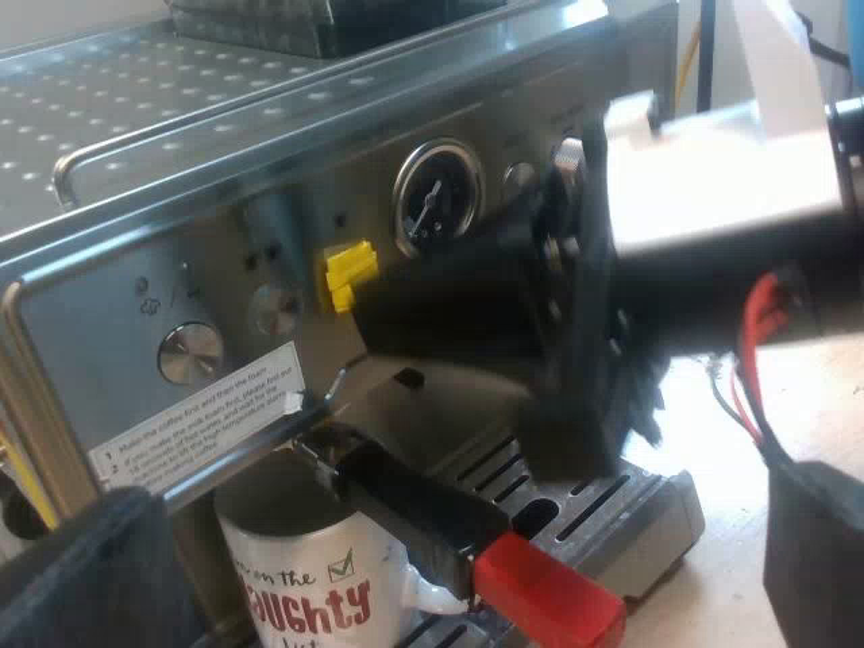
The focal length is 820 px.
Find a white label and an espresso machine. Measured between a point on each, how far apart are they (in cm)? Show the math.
White label: pixel (203, 425), depth: about 24.8 cm
Espresso machine: pixel (162, 269), depth: about 22.2 cm
Gap across the image: about 4.5 cm
Depth gap = 24.8 - 22.2 = 2.6 cm
Distance = sqrt(gap across the image^2 + depth gap^2) = sqrt(4.5^2 + 2.6^2) = 5.2 cm
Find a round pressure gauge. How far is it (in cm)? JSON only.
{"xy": [436, 197], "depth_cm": 29.1}
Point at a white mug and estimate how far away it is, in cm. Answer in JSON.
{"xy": [304, 594], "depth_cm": 35.9}
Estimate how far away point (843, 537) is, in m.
0.097
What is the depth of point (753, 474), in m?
0.557
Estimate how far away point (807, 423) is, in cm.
59.7
